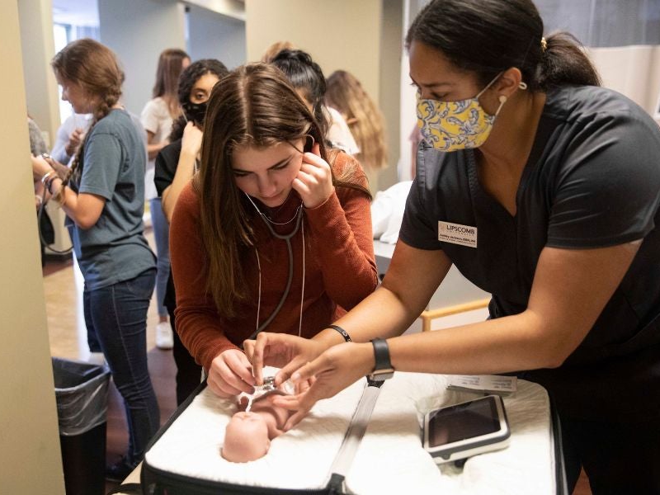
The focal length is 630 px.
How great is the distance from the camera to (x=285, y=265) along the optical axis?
1286 mm

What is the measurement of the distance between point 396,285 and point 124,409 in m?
2.13

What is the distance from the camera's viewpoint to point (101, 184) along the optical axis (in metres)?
2.02

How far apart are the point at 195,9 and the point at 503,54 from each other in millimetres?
7316

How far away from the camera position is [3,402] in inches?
62.4

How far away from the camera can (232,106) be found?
1119 mm

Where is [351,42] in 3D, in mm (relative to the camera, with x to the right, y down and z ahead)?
(138, -1341, 4089)

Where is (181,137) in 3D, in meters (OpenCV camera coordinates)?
(-0.57, -0.42, 2.39)

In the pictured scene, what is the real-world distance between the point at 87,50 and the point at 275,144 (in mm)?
1314

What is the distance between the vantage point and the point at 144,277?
7.09ft

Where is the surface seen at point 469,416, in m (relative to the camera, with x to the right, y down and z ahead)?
(0.21, 0.26, 0.95)

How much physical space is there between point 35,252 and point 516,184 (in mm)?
1240

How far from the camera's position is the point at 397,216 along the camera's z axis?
2775mm

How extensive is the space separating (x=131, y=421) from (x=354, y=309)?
1445 mm

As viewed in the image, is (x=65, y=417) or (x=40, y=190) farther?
(x=40, y=190)

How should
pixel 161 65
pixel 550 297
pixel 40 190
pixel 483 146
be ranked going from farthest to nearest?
1. pixel 161 65
2. pixel 40 190
3. pixel 483 146
4. pixel 550 297

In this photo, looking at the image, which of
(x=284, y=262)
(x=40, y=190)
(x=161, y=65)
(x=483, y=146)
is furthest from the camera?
(x=161, y=65)

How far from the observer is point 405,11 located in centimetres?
421

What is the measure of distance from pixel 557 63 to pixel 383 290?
20.0 inches

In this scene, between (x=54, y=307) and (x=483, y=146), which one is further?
(x=54, y=307)

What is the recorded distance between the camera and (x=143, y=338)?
7.20ft

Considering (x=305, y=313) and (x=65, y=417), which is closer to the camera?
(x=305, y=313)

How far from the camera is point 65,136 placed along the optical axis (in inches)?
121
